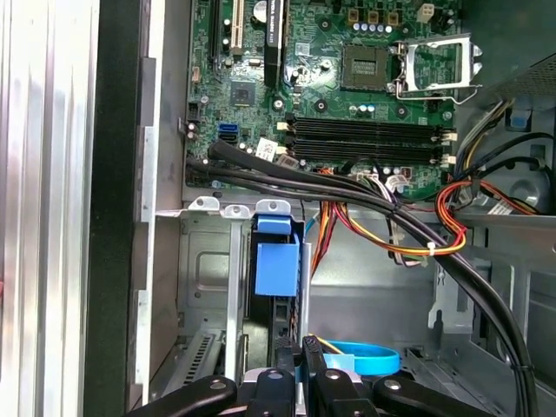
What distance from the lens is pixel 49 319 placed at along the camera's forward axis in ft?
1.059

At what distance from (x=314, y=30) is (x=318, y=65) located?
0.032 m

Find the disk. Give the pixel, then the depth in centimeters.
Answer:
(281, 294), 17.1 centimeters

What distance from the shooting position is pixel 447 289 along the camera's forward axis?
0.276 m

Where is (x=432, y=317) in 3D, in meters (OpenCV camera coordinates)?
(0.125, 0.085, 0.276)

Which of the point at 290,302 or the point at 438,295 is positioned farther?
the point at 438,295

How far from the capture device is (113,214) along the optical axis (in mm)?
151

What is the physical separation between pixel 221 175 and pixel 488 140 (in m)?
0.255

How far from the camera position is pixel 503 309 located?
21.0cm

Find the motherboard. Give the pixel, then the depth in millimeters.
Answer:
(330, 79), 312 millimeters

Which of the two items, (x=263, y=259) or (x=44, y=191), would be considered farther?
(x=44, y=191)

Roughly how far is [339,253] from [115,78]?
24.4 centimetres

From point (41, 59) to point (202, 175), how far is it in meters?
0.198

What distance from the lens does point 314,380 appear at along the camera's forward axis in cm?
11.1

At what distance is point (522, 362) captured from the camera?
19.9 centimetres

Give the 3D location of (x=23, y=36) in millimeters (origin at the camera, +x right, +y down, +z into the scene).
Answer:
(-237, -164, 317)

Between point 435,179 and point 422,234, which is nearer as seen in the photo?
point 422,234

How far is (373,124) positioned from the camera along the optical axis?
30.9 centimetres

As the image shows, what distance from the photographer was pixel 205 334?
1.020ft
